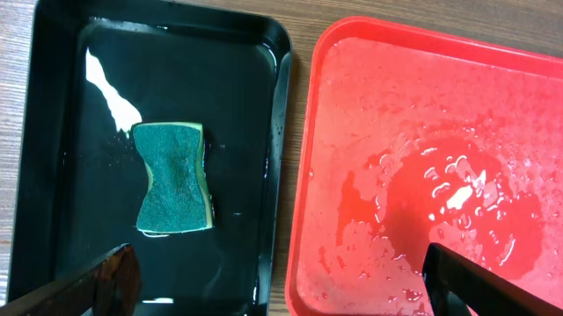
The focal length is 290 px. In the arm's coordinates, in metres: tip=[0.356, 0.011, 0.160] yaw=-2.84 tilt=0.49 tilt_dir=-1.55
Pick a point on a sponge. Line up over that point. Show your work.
Sponge: at (177, 211)
Going straight down, the gripper lands at: (254, 197)
Gap right in the picture ~ -0.062 m
Gap up in the picture ~ -0.008 m
Picture right, in the arm's axes = (cos(yaw), sin(yaw)) = (cos(-2.84), sin(-2.84)) = (-0.955, -0.297)
Picture up, in the arm's axes = (-sin(yaw), cos(yaw)) = (0.297, -0.955)
Move = gap right * picture right + gap up * picture up = -0.062 * (-0.955, -0.297) + (-0.008) * (0.297, -0.955) = (0.057, 0.026) m
New position = tip + move = (0.356, 0.011) + (0.057, 0.026) = (0.413, 0.037) m
Length of the move = sqrt(0.057**2 + 0.026**2) = 0.063 m
Already lined up (within 0.02 m)? 0.063 >= 0.02, so no
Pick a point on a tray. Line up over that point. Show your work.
Tray: at (194, 61)
Going straight down, the gripper lands at: (254, 197)
Gap right in the picture ~ -0.054 m
Gap up in the picture ~ 0.122 m
Picture right, in the arm's axes = (cos(yaw), sin(yaw)) = (cos(-2.84), sin(-2.84)) = (-0.955, -0.297)
Picture up, in the arm's axes = (-sin(yaw), cos(yaw)) = (0.297, -0.955)
Move = gap right * picture right + gap up * picture up = -0.054 * (-0.955, -0.297) + 0.122 * (0.297, -0.955) = (0.088, -0.100) m
New position = tip + move = (0.356, 0.011) + (0.088, -0.100) = (0.444, -0.089) m
Length of the move = sqrt(0.088**2 + (-0.100)**2) = 0.133 m
Already lined up (within 0.02 m)? 0.133 >= 0.02, so no
